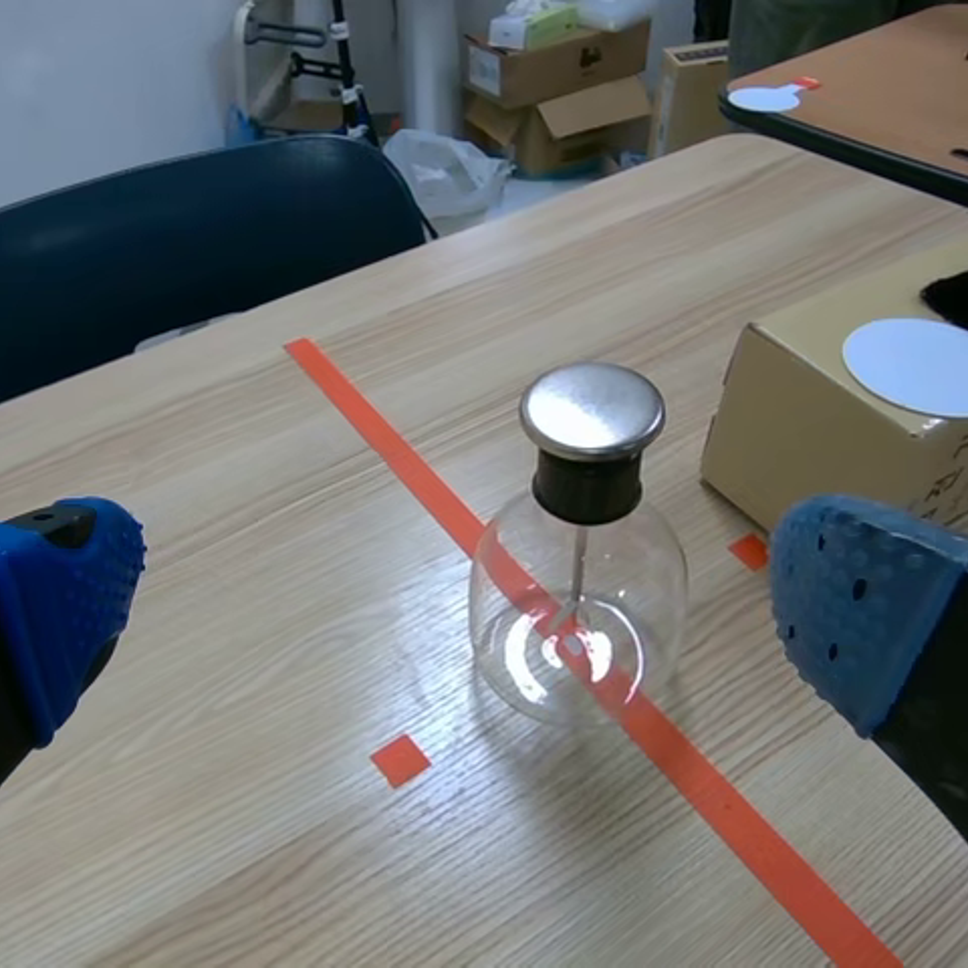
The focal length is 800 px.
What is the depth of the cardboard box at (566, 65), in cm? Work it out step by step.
Physical span ≈ 52.6 cm
Edges: (464, 75), (644, 58)
Apparent span = √((644 − 464)² + (75 − 58)²) = 181 px
Distance from the camera = focal length × physical span / apparent span = 800 × 52.6 / 181 = 232.5 cm
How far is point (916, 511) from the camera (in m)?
0.375
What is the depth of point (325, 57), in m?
2.231
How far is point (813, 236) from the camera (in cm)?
61.5
